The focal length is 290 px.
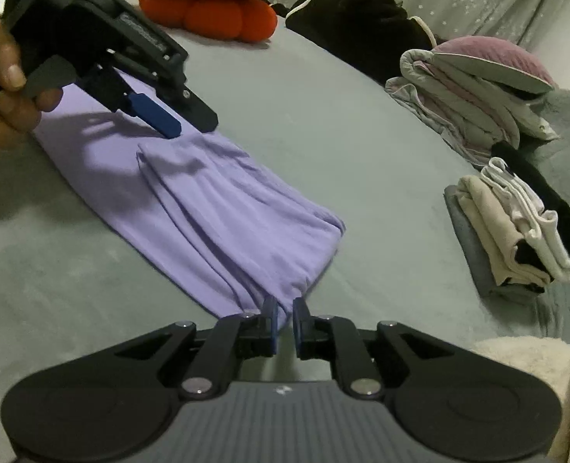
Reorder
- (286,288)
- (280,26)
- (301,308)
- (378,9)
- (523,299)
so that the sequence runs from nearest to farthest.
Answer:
(301,308), (286,288), (523,299), (378,9), (280,26)

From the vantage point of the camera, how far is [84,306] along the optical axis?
0.126m

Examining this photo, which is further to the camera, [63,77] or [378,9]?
[378,9]

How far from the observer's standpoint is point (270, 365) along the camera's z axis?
0.517ft

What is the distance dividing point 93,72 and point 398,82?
99.4 centimetres

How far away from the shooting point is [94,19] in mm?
101

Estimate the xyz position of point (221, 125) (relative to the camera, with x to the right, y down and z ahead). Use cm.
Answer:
(-6.9, -11.6, 29.3)

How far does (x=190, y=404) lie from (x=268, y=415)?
0.016 m

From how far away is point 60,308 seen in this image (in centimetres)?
11.8

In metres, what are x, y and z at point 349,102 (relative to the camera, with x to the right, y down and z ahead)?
(0.141, -0.281, 0.568)

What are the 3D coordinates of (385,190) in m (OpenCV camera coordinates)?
(0.134, -0.054, 0.363)

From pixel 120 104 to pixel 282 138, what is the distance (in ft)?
0.621

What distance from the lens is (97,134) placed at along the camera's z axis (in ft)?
0.659

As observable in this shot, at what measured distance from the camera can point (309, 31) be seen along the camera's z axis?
3.160ft

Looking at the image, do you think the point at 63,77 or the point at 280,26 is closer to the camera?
the point at 63,77

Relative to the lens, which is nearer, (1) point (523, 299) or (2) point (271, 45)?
(1) point (523, 299)

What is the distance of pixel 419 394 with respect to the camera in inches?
1.97

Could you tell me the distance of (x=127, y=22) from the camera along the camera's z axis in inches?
4.59

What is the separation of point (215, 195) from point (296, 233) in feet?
0.224

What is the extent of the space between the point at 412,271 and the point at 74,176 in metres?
0.322

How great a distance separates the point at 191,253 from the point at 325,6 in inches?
46.61

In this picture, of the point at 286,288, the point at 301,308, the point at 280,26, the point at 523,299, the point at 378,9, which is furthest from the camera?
the point at 280,26

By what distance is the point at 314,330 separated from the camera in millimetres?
95
